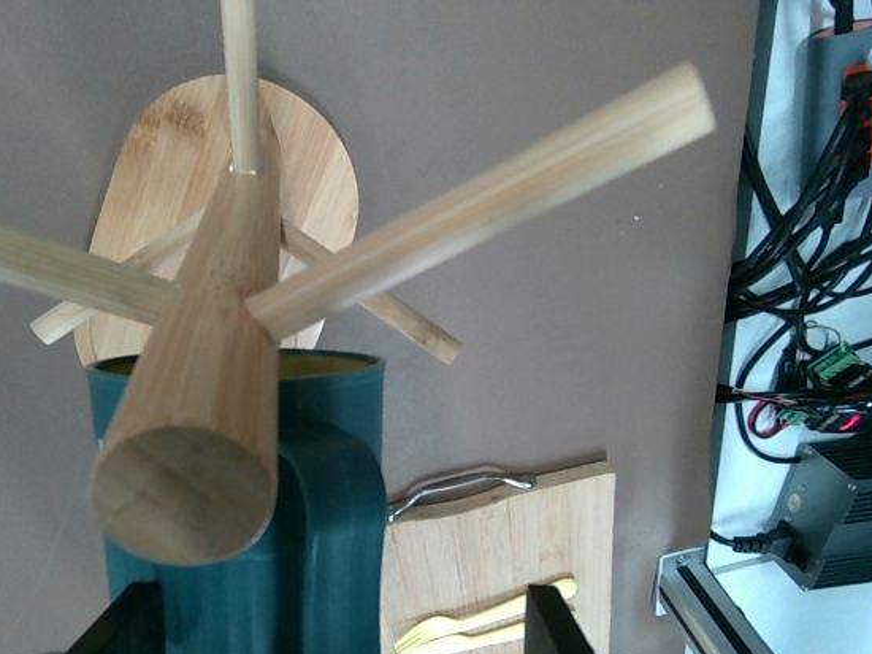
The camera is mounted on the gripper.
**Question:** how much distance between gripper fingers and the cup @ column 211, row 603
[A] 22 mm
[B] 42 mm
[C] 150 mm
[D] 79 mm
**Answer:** B

